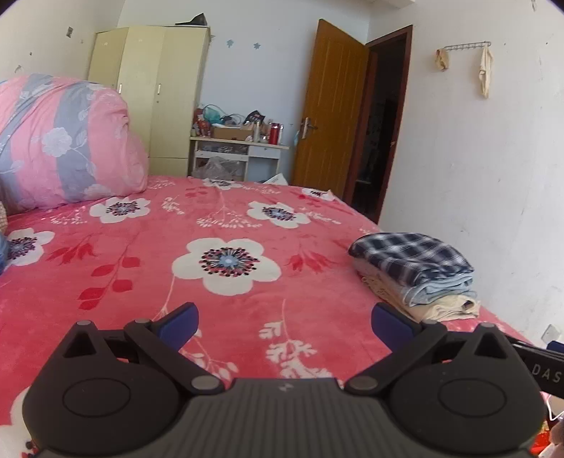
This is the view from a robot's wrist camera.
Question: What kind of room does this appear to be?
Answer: It appears to be a bedroom, with a large bed in the foreground.

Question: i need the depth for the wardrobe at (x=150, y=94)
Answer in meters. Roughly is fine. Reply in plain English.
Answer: The wardrobe at (x=150, y=94) sits about 1.8m away.

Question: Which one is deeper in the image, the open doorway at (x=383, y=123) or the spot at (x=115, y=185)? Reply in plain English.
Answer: I'd go with the open doorway at (x=383, y=123).

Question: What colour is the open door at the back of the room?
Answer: Brown

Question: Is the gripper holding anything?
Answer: No, the gripper is open and isn't holding anything.

